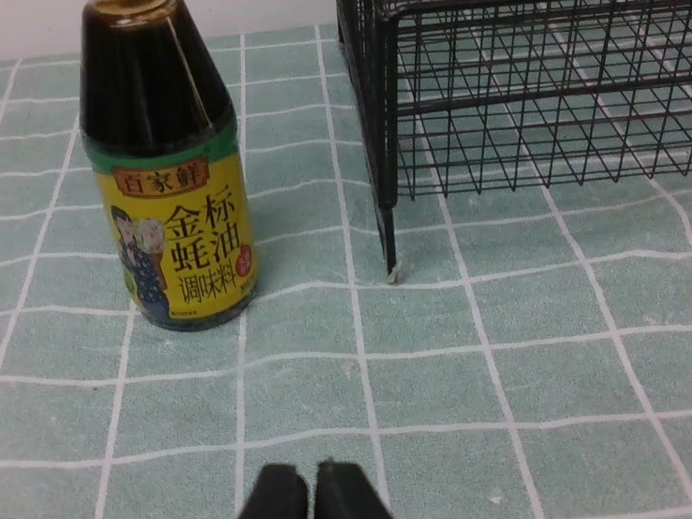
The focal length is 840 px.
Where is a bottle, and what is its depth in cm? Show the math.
Location: (170, 184)
Opposite edges: (87, 154), (237, 134)
Size in the image = √((237 − 87)² + (154 − 134)²) = 151 px
True size ≈ 5.2 cm
Distance = focal length × true size / size in the image = 840 × 5.2 / 151 = 28.9 cm
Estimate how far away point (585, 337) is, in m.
0.326
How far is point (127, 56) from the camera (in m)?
0.264
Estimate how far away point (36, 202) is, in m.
0.421
